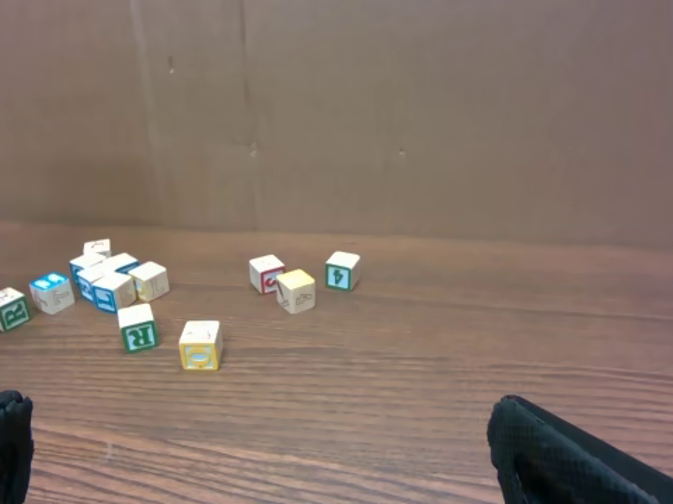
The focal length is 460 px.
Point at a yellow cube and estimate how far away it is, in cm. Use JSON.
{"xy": [296, 286], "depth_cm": 44.2}
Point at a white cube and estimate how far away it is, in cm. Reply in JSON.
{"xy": [265, 266], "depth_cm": 48.2}
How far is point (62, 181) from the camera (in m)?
0.69
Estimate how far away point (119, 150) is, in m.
0.65
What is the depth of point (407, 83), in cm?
52.9
